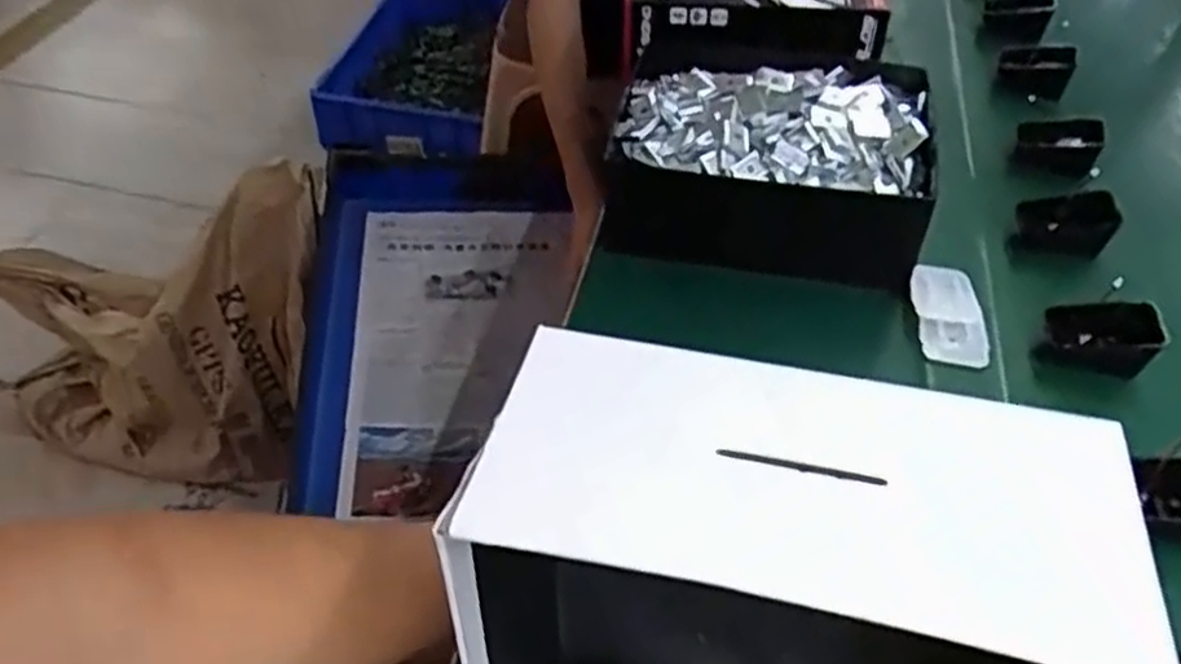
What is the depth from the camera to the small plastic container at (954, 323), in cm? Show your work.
Opposite edges: (939, 266), (959, 367)
Physical span parallel to the image plane: about 7.3 cm
Apparent span = sqrt((959 - 939)^2 + (367 - 266)^2) = 103 px
Focal length: about 900 px
Depth = focal length * physical span / apparent span = 900 * 7.3 / 103 = 63.8 cm
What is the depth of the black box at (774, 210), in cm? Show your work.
Opposite edges: (606, 170), (934, 170)
Physical span parallel to the image plane: about 25.7 cm
Apparent span = 934 - 606 = 328 px
Depth = focal length * physical span / apparent span = 900 * 25.7 / 328 = 70.5 cm
